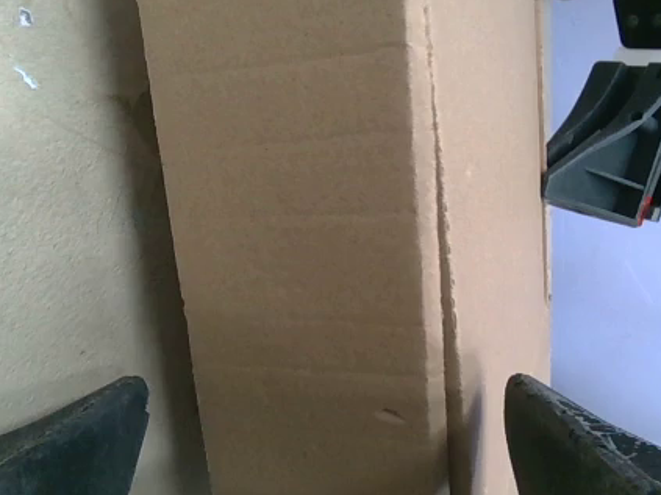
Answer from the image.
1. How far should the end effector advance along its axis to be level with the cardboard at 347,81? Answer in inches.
Approx. 0.9 inches.
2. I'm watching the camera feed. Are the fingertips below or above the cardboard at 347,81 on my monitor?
Below.
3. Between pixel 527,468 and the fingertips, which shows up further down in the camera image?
Pixel 527,468.
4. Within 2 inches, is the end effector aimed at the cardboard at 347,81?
No.
